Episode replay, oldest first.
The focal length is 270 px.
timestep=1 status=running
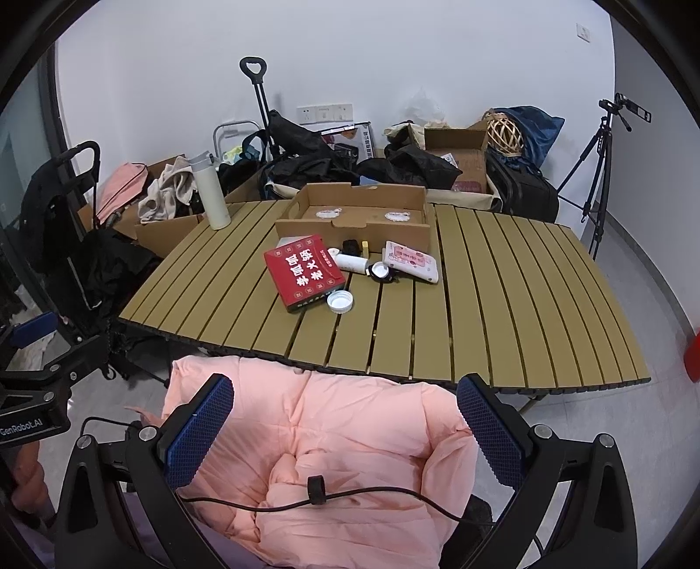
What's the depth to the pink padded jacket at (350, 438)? 10.6 inches
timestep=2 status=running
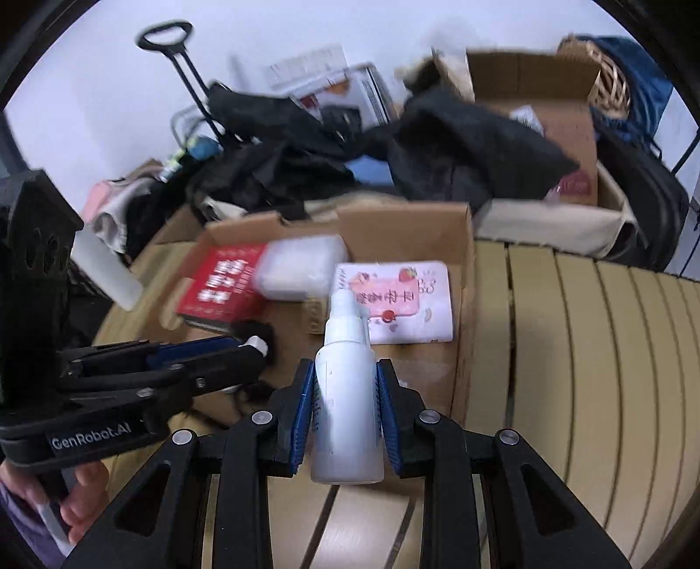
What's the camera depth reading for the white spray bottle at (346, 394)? 3.9 inches
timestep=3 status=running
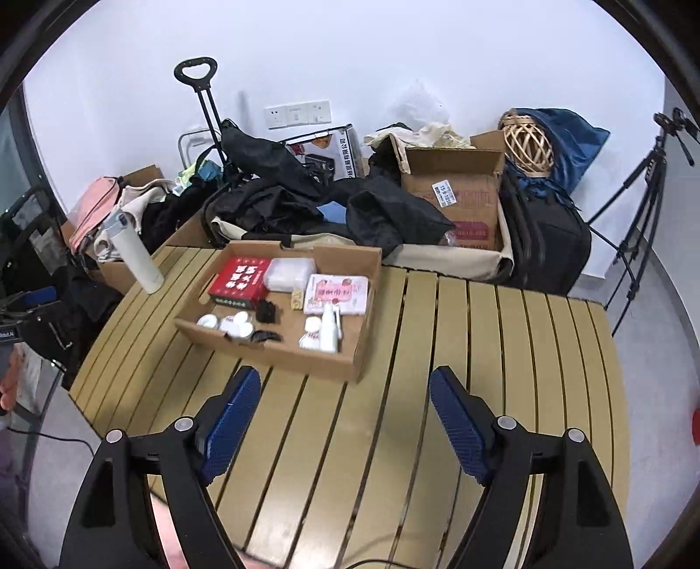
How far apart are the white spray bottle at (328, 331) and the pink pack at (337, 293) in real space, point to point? 3.0 inches
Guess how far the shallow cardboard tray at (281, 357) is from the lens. 13.8 inches
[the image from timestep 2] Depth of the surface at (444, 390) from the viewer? 7.1 inches
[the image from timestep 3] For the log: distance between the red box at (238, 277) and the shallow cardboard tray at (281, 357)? 8.2 inches
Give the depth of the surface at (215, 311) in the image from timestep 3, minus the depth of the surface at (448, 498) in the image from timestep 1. 10.6 inches
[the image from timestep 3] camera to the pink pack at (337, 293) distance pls 17.7 inches
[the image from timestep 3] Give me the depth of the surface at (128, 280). 27.0 inches
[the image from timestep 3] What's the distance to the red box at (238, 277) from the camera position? 18.9 inches
